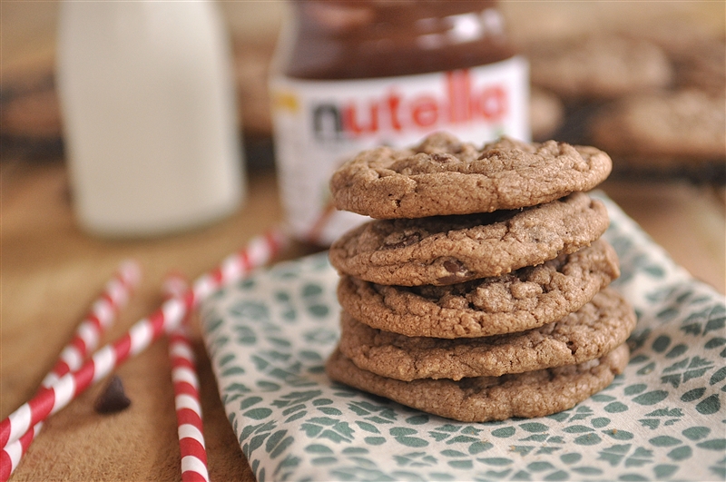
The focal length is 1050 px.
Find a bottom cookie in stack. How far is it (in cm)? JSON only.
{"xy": [489, 388], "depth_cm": 27.4}
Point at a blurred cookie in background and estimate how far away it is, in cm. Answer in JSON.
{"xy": [600, 66], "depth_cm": 48.1}
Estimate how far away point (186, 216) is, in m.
0.439
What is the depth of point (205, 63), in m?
0.430
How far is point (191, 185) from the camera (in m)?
0.436
